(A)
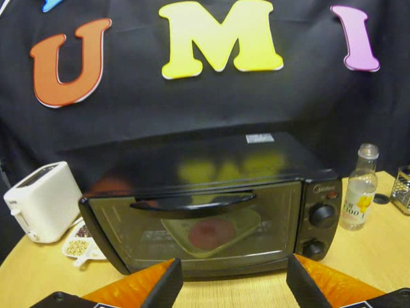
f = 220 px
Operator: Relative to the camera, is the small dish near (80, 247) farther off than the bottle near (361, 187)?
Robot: Yes.
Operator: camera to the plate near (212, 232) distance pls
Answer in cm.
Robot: 24.9 cm.
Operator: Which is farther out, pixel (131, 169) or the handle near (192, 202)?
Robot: Probably pixel (131, 169).
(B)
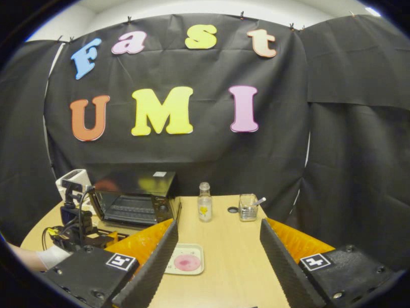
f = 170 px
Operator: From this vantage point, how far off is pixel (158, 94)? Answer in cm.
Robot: 82.5 cm.
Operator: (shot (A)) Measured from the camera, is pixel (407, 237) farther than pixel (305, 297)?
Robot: Yes.
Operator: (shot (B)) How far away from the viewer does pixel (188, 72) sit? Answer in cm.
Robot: Roughly 80.7 cm.
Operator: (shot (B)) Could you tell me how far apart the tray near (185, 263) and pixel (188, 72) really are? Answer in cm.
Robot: It's about 100.2 cm.
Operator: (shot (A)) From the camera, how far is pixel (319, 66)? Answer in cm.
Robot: About 53.0 cm from the camera.
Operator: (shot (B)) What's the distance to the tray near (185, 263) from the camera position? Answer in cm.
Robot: 39.4 cm from the camera.
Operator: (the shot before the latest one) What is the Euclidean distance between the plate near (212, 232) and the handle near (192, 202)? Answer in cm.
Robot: roughly 6.6 cm
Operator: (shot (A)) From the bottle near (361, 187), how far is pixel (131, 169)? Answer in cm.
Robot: My estimate is 36.8 cm.
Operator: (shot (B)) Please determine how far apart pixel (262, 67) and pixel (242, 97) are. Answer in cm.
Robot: Somewhere around 27.3 cm.
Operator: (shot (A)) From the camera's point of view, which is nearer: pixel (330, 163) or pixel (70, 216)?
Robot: Pixel (70, 216) is closest.
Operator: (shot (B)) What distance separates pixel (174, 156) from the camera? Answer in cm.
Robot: The depth is 89.0 cm.
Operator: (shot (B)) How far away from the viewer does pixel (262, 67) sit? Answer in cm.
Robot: Roughly 80.4 cm.
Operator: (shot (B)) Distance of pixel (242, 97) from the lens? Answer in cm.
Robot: 83.5 cm.
